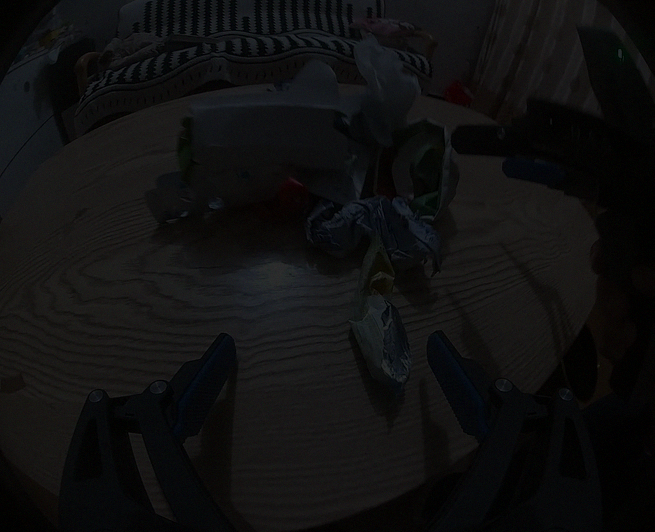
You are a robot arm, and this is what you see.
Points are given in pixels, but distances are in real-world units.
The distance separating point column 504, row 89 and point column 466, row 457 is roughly 96in.
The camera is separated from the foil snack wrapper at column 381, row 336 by 4in.
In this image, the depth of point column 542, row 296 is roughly 7in.
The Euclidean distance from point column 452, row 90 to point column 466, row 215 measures 95in.
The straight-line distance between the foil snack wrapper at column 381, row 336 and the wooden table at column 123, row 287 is 6in.
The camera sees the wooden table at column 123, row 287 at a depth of 5in.
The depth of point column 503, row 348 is 5in.
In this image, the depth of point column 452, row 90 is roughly 67in.
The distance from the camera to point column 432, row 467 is 4in.
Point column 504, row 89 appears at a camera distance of 52in.
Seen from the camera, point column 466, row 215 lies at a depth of 8in.
